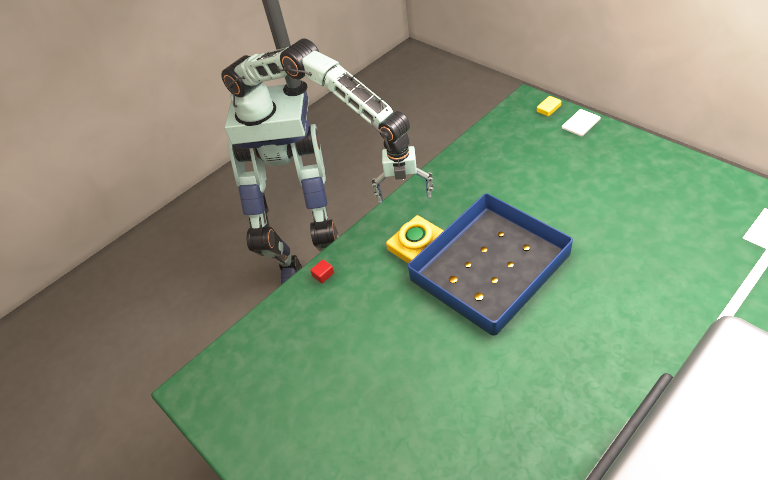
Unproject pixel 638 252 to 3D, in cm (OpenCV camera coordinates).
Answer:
(79.2, 3.9, 184.9)

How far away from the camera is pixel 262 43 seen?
3326 millimetres

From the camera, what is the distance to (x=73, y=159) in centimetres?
285.4

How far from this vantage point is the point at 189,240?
3.156 m

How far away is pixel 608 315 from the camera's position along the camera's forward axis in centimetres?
171.8

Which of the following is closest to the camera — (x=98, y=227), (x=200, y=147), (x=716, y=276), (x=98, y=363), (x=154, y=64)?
(x=716, y=276)

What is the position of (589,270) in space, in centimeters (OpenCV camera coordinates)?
(63.2, 9.4, 182.9)

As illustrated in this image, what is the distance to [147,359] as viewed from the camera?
269.4cm

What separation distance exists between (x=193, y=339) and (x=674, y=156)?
2.141 metres

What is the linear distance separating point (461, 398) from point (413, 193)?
81.0cm

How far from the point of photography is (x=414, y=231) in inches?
76.11

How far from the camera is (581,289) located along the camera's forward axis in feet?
5.865

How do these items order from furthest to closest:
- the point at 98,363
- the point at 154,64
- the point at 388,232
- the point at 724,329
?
the point at 154,64, the point at 98,363, the point at 388,232, the point at 724,329

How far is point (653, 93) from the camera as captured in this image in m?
3.102

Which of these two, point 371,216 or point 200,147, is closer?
point 371,216

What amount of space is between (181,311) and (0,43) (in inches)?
53.27

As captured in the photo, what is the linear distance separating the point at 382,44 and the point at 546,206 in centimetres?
241.5

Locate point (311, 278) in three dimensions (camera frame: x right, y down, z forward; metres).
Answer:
(-0.238, 0.126, 1.950)

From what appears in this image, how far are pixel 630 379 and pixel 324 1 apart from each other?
2803mm

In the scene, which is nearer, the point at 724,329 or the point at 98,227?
the point at 724,329

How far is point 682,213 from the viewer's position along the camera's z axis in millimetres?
1928

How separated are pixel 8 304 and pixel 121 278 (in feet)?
1.800
